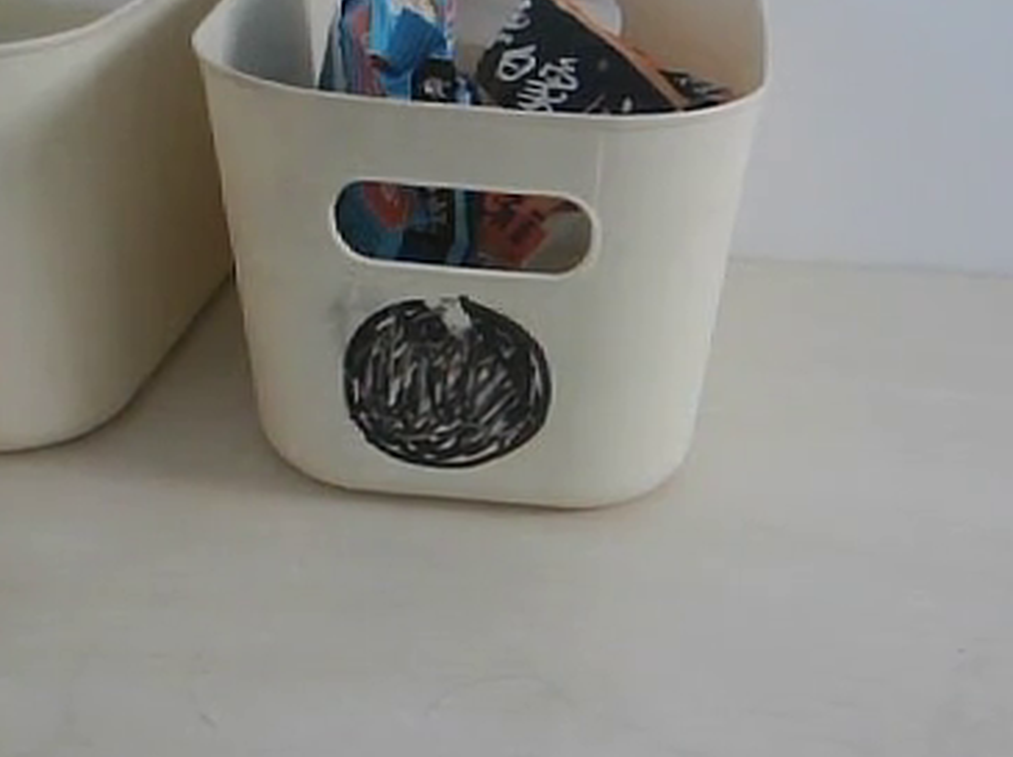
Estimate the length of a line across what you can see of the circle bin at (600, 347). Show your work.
Actual size ≈ 15.6 cm
Opposite edges: (231, 223), (734, 223)
Apparent size = 734 - 231 = 503 px
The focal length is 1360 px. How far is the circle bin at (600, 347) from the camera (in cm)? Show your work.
Distance = focal length · actual size / apparent size = 1360 · 15.6 / 503 = 42.2 cm
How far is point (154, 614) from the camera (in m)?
0.420
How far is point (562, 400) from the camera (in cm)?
44.2
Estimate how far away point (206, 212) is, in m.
0.548
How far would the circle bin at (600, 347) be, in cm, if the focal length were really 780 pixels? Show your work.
Distance = focal length · actual size / apparent size = 780 · 15.6 / 503 = 24.2 cm
